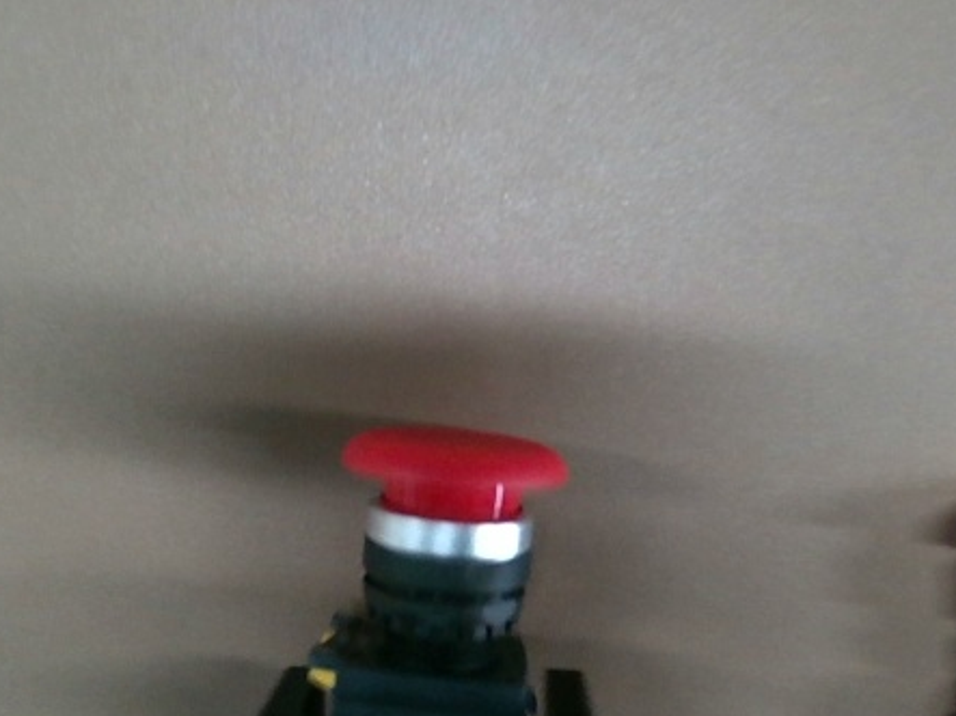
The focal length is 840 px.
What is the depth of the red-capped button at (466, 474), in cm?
14.7
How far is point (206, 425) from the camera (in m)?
0.160
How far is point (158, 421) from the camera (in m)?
0.159
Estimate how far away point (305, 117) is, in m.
0.151
